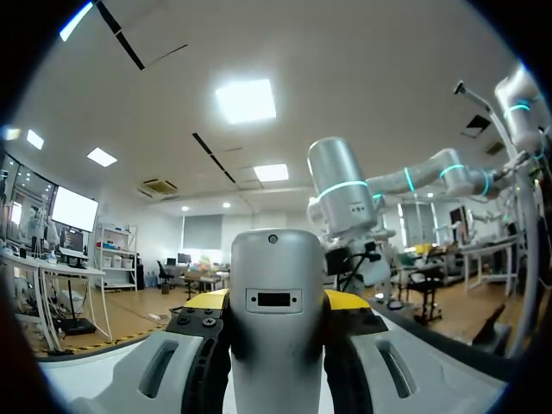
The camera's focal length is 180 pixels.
the probe at (x=275, y=345) depth from viewpoint: 6.7 centimeters
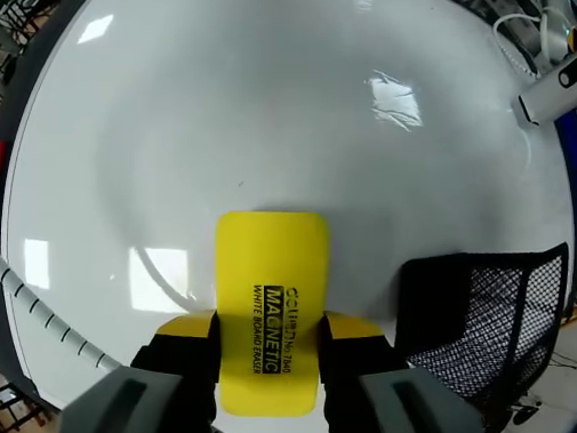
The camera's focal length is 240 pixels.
the eraser at (x=271, y=296) depth from viewpoint: 9.5 centimeters
